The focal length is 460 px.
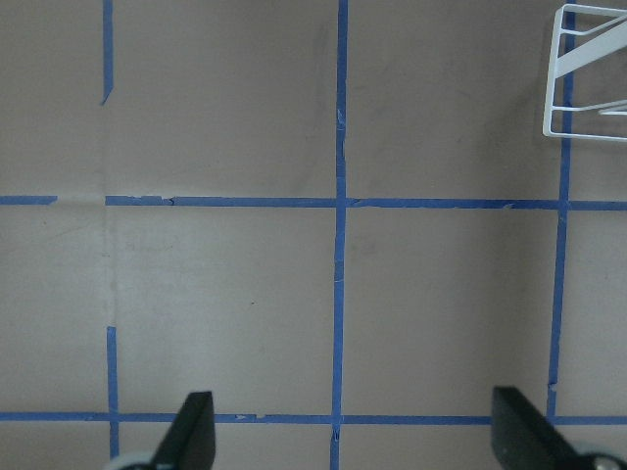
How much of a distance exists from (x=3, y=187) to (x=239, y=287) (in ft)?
0.892

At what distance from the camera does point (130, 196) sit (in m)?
0.483

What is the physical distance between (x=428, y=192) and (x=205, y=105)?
0.252 m

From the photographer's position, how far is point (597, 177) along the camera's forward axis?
482mm

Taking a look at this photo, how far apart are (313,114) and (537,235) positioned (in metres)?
0.271

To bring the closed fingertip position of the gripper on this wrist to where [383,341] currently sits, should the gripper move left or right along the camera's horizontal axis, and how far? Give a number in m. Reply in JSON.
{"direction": "right", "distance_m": 0.062}

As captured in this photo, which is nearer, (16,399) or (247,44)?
(247,44)

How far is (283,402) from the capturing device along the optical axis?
0.503 metres

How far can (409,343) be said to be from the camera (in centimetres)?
49.8

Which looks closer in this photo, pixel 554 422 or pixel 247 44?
pixel 247 44

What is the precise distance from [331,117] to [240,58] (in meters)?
0.112

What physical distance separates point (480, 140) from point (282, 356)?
12.35 inches

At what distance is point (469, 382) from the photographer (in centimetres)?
50.2

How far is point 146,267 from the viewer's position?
0.490 m

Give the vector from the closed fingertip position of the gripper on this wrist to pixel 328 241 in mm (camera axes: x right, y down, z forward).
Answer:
(2, -51, 328)

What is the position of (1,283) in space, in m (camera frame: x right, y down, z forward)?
(-0.340, 0.053, 0.491)

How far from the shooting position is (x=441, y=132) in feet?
1.569

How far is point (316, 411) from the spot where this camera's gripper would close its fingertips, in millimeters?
371

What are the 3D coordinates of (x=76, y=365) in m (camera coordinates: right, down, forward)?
(-0.262, 0.144, 0.499)

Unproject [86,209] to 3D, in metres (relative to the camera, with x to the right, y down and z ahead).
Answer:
(-0.243, -0.028, 0.484)

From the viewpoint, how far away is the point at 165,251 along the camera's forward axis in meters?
0.489

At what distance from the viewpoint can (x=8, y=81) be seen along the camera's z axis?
473mm

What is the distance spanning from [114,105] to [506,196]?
0.424 meters

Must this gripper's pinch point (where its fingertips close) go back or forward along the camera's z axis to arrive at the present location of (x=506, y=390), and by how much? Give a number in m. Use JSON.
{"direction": "back", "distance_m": 0.022}
